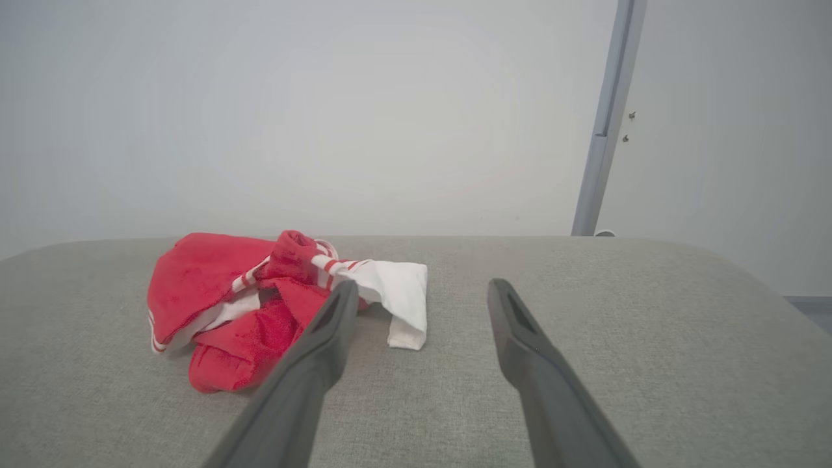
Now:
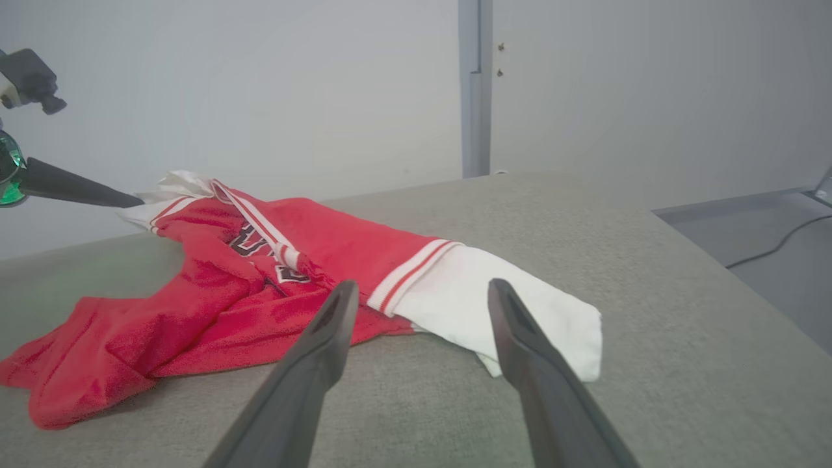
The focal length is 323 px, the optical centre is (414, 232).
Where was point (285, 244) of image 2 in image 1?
moved
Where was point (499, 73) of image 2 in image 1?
[625, 138]
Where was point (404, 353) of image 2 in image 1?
hidden
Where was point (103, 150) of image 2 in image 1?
[263, 158]
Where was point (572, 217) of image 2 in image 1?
[718, 301]
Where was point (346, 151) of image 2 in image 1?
[463, 192]
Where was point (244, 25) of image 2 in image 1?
[405, 72]
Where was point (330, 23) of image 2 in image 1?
[478, 78]
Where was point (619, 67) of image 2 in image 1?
[755, 149]
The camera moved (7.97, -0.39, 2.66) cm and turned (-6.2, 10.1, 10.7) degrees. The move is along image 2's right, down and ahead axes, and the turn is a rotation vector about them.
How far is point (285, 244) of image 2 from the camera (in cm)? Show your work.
Match in image 1: it moved, so can't triangulate
Estimated depth ~ 23.9 cm
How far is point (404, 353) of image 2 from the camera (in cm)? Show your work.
Match in image 1: hidden, so can't triangulate
Estimated depth ~ 21.2 cm
